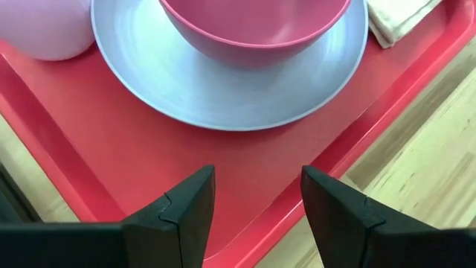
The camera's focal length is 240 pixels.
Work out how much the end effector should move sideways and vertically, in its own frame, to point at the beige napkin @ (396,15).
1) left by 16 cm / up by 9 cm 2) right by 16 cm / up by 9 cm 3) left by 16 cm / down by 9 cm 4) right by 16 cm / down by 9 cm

2)

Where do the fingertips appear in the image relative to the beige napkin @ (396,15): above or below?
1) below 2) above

1)

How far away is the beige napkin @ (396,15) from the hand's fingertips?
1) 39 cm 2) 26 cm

2)

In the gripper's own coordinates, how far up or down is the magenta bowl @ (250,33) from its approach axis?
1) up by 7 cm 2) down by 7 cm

1)

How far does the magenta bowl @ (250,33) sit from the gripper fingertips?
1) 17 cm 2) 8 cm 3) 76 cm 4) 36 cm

1)

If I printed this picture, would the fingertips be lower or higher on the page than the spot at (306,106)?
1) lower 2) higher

1)

